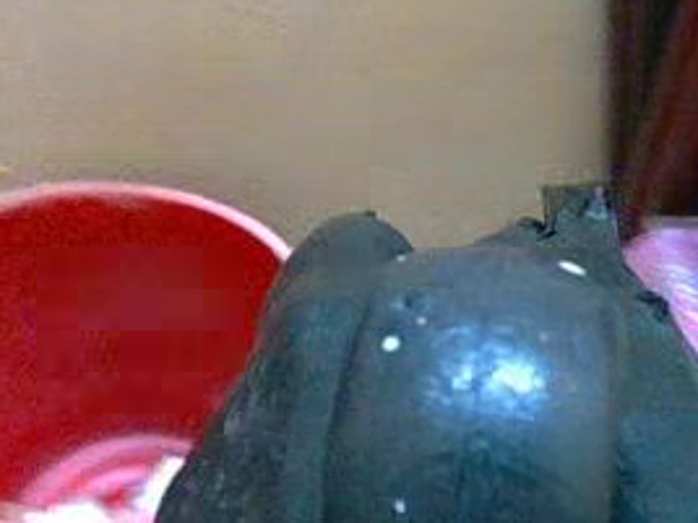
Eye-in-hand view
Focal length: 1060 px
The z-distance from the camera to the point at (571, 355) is 6 centimeters.
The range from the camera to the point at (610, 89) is 69 centimeters.
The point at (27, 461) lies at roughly 84 centimeters from the camera.
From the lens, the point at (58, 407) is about 84 centimeters away.
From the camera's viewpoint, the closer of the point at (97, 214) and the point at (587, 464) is the point at (587, 464).
